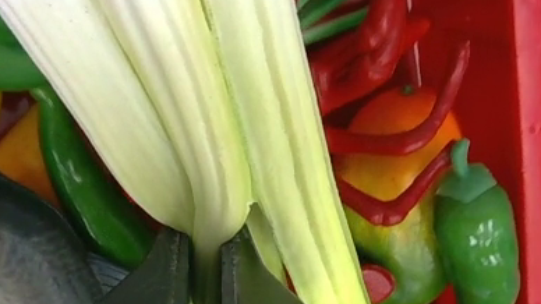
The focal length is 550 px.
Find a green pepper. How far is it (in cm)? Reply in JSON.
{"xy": [477, 239], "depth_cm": 21.0}
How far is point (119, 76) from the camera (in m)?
0.115
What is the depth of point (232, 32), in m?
0.119
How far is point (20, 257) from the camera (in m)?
0.203
